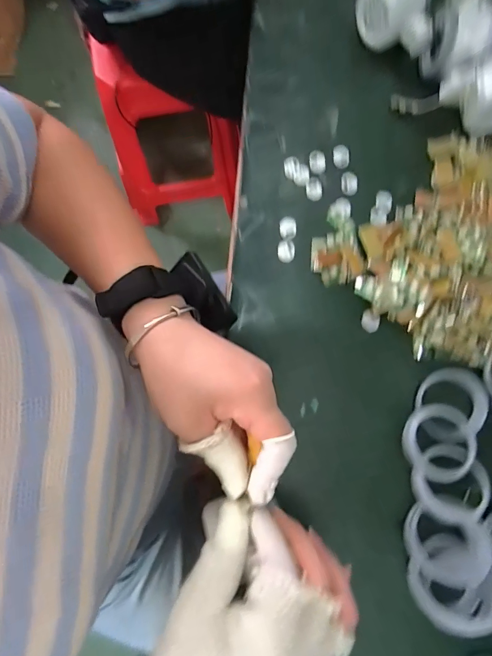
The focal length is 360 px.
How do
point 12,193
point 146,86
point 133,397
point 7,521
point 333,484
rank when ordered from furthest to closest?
1. point 146,86
2. point 333,484
3. point 133,397
4. point 12,193
5. point 7,521

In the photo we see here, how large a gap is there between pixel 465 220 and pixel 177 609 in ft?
1.331

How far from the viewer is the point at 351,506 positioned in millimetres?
339

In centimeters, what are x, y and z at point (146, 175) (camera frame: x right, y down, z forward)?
(-27.8, -42.5, 99.9)

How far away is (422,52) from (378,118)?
0.086 m

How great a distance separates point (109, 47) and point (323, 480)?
34.66 inches

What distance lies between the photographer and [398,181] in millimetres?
406

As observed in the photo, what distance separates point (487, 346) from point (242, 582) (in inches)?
11.43

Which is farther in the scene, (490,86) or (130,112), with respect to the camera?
(130,112)

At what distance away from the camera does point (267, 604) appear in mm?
190

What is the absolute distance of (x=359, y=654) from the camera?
2.021 feet

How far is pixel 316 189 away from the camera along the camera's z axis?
0.381 meters

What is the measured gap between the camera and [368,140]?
42.9 cm

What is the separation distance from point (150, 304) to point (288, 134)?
27.6cm

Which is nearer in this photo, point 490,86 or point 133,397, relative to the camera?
point 133,397

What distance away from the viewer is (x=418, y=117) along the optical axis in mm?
408

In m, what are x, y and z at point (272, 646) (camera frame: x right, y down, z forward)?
(0.013, 0.160, 0.179)

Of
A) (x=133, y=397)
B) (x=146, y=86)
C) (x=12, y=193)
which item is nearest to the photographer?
(x=12, y=193)

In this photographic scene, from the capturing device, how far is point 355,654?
2.026ft

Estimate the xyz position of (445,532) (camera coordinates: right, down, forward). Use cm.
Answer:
(17.3, 17.7, 31.0)

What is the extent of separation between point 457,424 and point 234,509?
22.2 centimetres

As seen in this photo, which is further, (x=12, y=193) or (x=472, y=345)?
(x=472, y=345)

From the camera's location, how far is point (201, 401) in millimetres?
213
